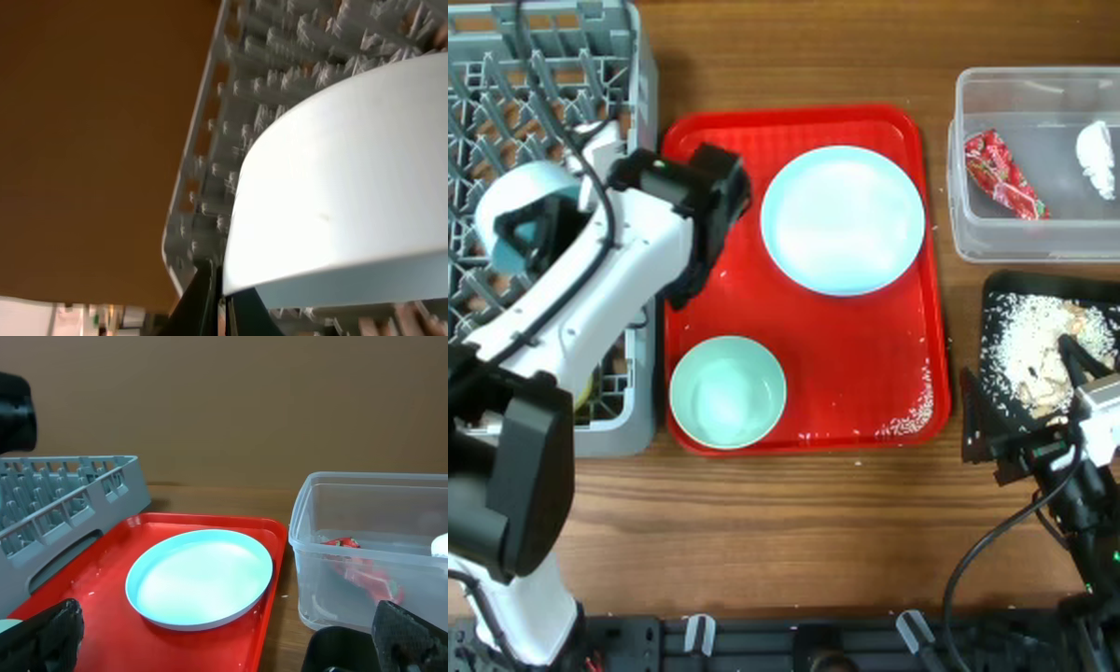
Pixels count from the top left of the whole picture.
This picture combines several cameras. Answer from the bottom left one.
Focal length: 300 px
Input: how far from the rack near 62,509 are the gripper tips right now
A) 207mm B) 871mm C) 101mm D) 425mm
Output: D) 425mm
Input: How much does the wrist need to advance for the fingertips to be even with the plate near 200,576?
A) 353mm B) 251mm C) 497mm D) 698mm
Output: B) 251mm
Input: Left or right of the claw is the plate near 200,576?
A) right B) left
Output: B) left
